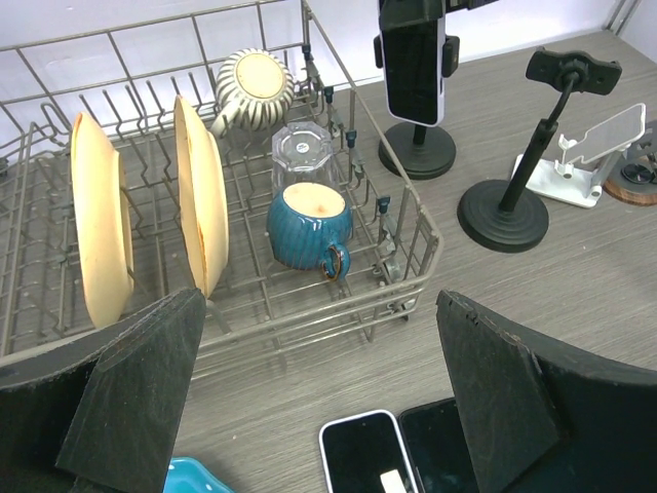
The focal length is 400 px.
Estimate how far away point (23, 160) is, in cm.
59.7
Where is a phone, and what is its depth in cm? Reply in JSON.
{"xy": [363, 454], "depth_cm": 36.3}
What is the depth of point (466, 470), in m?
0.354
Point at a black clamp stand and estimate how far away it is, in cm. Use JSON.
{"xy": [503, 215], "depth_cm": 50.2}
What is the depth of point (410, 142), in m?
0.581
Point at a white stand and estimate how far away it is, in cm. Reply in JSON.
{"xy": [557, 180], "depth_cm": 54.4}
